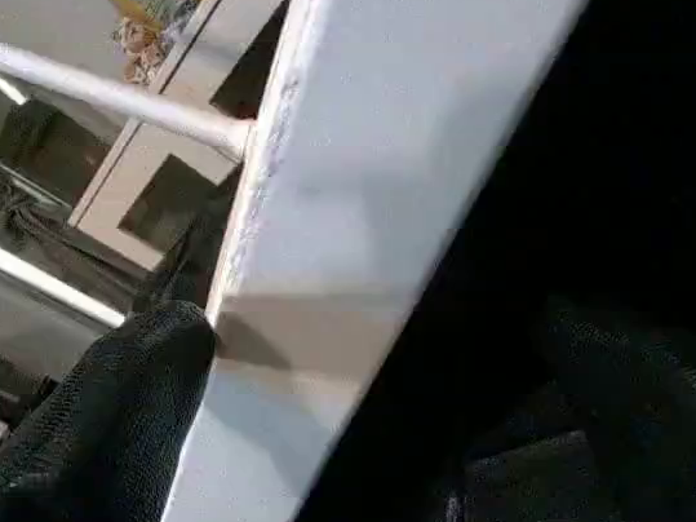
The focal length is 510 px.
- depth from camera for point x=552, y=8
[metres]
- 0.076 m
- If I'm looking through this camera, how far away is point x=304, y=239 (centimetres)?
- 9.6 cm
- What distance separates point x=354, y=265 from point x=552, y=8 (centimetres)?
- 5.3 cm
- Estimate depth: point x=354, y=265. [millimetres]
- 98 mm
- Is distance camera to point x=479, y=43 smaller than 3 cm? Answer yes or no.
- no
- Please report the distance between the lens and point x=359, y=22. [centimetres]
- 8.1 cm
